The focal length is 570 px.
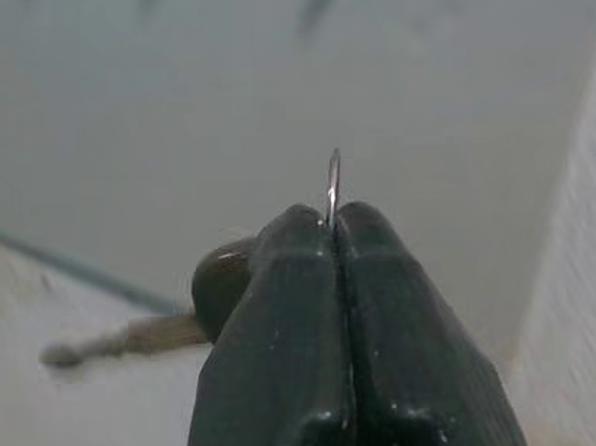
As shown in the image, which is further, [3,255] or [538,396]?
[3,255]

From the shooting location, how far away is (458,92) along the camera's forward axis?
6.54 inches

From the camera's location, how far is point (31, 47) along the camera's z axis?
231 mm

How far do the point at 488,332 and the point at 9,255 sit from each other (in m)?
0.221

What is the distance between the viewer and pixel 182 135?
0.691 feet

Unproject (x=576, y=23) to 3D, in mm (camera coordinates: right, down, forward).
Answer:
(74, -53, 150)

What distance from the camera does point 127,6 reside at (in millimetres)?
206

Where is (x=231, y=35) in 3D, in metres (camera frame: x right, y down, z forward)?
(-0.023, -0.064, 0.192)

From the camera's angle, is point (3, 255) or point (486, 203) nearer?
point (486, 203)

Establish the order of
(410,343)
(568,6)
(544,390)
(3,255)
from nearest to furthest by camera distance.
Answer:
(410,343), (568,6), (544,390), (3,255)

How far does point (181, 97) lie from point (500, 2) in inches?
4.44

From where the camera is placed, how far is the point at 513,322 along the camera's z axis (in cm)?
17.8

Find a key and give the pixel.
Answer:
(138, 332)

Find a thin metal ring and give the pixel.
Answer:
(331,172)

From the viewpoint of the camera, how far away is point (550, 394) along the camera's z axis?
0.180 metres

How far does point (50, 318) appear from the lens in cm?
27.1

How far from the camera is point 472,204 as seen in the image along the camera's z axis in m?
0.173

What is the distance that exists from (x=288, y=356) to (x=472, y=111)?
0.415ft
